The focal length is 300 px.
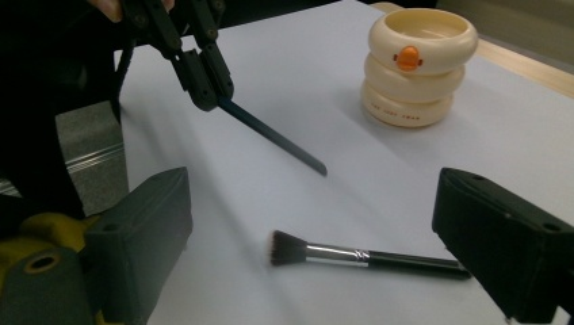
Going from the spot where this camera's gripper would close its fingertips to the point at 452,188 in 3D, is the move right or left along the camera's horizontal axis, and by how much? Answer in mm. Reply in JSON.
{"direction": "right", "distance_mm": 39}

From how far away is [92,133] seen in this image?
1.541 meters

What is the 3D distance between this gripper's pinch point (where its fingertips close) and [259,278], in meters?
0.136

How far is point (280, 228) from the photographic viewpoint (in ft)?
0.813

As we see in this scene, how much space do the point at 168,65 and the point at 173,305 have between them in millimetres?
382

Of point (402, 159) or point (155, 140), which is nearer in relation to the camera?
point (402, 159)

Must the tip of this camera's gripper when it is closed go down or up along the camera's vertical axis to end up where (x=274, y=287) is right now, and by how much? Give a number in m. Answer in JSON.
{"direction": "down", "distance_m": 0.085}

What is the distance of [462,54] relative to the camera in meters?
0.265

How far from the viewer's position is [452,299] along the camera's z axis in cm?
20.0

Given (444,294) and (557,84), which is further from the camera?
(557,84)

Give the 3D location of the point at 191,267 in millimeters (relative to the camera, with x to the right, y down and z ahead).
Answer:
(-74, 82, 227)

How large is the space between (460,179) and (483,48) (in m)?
0.531

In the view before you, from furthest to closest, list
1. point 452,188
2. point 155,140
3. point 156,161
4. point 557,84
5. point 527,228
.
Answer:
point 557,84, point 155,140, point 156,161, point 452,188, point 527,228

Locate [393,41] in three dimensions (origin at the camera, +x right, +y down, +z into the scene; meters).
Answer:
(0.100, -0.113, 0.275)

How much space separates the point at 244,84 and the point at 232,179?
177mm

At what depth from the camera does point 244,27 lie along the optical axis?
0.564 m

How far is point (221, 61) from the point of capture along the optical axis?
0.662ft

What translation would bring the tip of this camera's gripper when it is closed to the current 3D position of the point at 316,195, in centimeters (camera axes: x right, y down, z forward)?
(1.8, 2.5, 15.8)

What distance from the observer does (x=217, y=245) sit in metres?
0.240

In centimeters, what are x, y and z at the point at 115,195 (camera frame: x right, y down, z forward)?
(-71.7, 14.2, 122.6)

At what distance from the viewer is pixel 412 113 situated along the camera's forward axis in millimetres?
307

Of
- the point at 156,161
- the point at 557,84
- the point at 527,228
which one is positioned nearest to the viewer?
the point at 527,228

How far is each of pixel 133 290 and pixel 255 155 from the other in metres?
0.252

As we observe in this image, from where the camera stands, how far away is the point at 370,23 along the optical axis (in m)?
0.540

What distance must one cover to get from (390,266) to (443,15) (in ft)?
0.866

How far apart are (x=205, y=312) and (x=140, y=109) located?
0.944 ft
